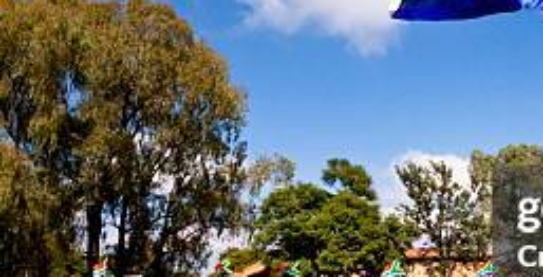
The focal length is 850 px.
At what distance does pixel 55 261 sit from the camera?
1525 inches

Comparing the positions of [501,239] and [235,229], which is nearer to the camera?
[235,229]

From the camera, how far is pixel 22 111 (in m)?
39.6

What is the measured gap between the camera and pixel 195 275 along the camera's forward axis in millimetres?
42925

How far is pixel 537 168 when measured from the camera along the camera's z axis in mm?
65044

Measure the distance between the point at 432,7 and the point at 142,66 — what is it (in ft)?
112

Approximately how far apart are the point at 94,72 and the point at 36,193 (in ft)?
20.0

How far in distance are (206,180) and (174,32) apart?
24.5 ft

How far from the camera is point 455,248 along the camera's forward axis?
202ft

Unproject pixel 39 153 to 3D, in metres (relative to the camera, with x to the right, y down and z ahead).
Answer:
(-10.23, 0.63, 39.34)

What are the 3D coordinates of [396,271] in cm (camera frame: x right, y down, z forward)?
(561, 598, 3784)

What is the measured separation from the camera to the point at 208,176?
42.2m

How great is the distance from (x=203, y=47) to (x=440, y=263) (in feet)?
90.9

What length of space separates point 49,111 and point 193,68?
6951mm

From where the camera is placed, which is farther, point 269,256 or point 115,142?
point 269,256

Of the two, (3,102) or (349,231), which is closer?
(3,102)

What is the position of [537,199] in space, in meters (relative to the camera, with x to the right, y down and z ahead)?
(20.04, 4.64, 62.19)

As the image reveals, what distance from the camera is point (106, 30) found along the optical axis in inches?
1609

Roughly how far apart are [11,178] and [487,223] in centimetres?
3654

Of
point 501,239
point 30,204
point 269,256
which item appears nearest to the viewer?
point 30,204

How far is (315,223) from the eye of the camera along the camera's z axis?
67691 millimetres

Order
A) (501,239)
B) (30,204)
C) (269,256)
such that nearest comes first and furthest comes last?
1. (30,204)
2. (501,239)
3. (269,256)

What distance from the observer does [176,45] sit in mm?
42293
